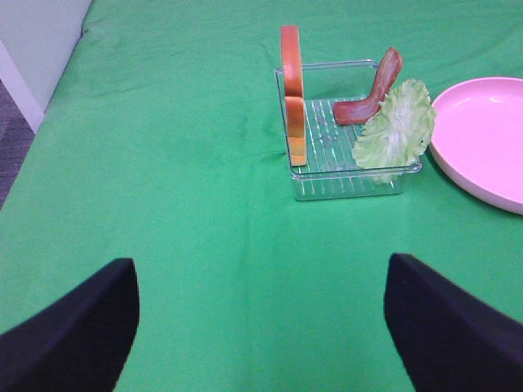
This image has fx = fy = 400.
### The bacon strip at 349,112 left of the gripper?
no

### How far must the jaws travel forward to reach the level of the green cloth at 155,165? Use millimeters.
361 millimeters

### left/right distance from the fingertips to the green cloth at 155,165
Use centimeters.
left: 12.0 centimeters

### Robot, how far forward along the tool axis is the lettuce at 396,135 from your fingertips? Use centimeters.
33.7 centimeters

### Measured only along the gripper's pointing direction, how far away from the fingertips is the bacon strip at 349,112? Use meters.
0.423 meters

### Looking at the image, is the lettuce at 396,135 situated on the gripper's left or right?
right

